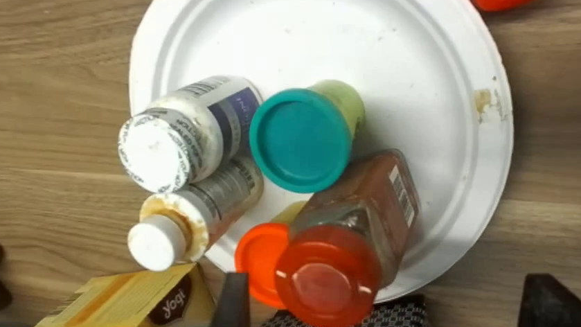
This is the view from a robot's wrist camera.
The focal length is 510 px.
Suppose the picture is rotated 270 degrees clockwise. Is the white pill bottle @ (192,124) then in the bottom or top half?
bottom
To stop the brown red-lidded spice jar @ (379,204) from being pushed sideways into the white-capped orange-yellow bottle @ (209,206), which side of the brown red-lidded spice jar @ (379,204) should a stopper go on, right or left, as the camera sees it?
left
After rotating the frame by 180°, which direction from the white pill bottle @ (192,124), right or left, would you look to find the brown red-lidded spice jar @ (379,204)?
left
